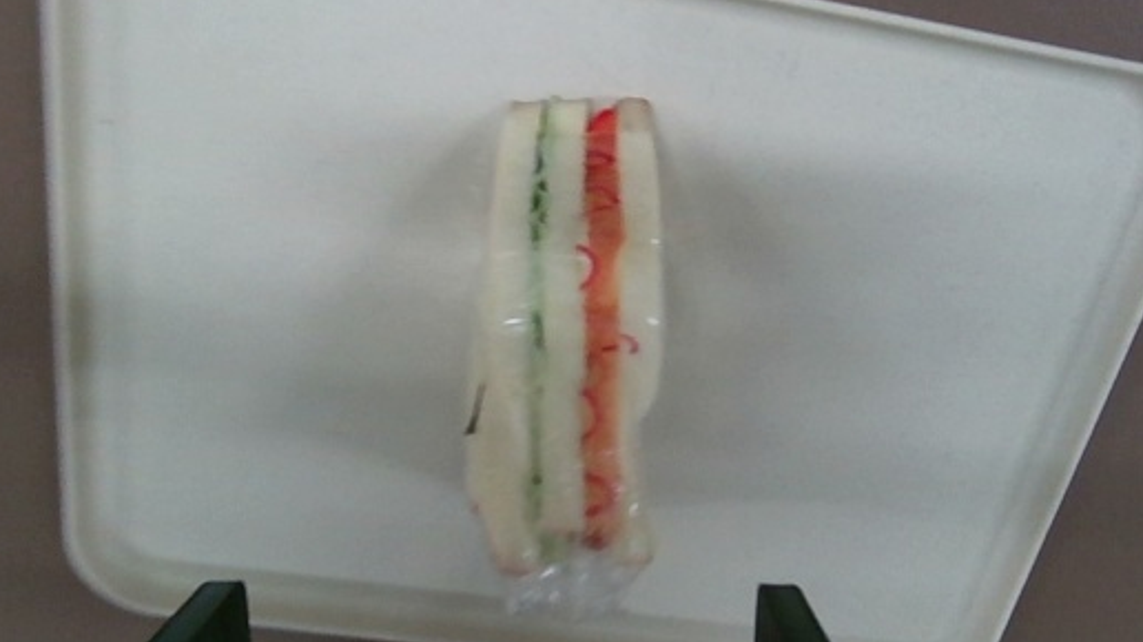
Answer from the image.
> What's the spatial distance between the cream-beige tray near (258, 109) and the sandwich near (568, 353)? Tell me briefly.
approx 136 millimetres
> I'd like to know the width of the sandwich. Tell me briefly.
Best guess: 54 millimetres.
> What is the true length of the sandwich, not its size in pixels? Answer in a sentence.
That's around 156 millimetres.
